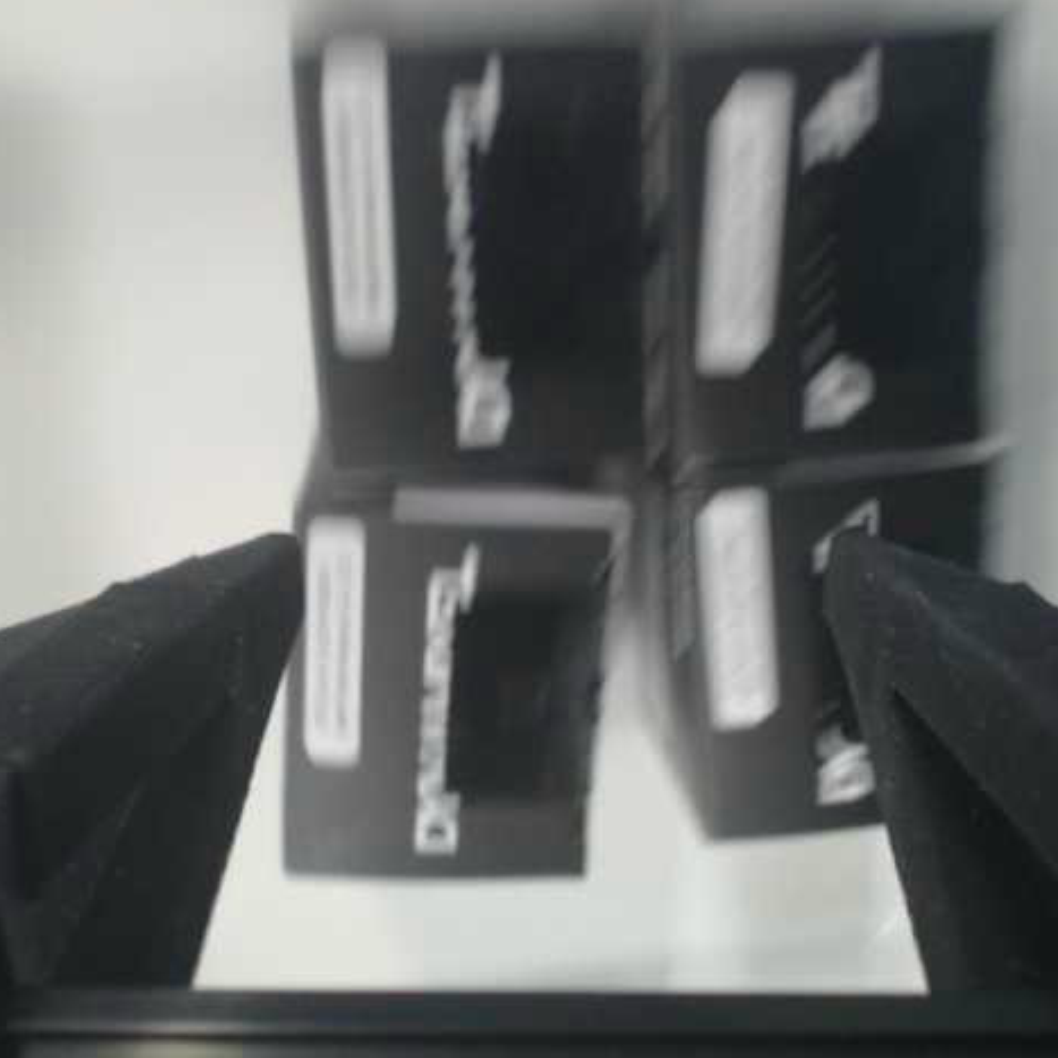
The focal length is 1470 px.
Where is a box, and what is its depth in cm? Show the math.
Pixel: (470, 168)
Edges: (465, 37), (486, 474)
Span in pixels = √((486 - 465)² + (474 - 37)²) = 438 px
Actual span ≈ 6.0 cm
Distance = focal length · actual span / span in pixels = 1470 · 6.0 / 438 = 20.1 cm
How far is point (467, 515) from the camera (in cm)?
22.2
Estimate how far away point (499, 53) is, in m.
0.201
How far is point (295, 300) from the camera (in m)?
0.259
